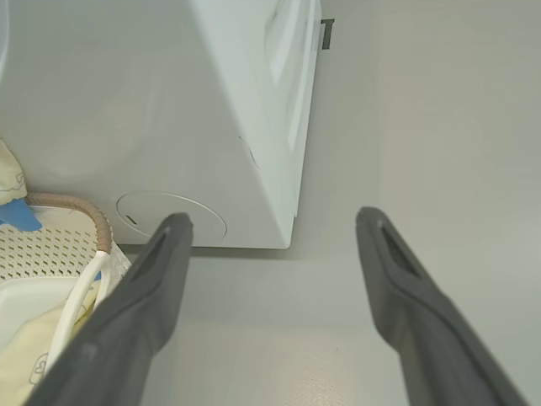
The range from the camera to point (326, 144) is 516 mm.
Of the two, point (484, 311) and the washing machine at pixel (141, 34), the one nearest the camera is the washing machine at pixel (141, 34).
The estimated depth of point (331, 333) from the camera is 398 mm.
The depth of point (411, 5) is 615 mm.
